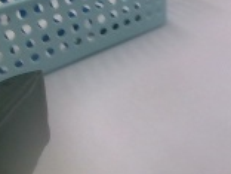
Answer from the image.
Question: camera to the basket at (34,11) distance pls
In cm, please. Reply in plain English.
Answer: Seen from the camera, the basket at (34,11) lies at a depth of 29.6 centimetres.

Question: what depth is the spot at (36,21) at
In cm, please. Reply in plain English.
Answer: From the viewpoint of this photo, the spot at (36,21) is 29.9 centimetres away.

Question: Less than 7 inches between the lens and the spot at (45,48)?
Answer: nope

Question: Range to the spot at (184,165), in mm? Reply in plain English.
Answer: Along the camera's viewing axis, the spot at (184,165) is 224 millimetres out.

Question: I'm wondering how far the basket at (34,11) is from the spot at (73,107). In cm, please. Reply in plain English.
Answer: The basket at (34,11) lies at a distance from the spot at (73,107) of about 9.3 centimetres.

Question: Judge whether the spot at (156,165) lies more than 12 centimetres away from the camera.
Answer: yep

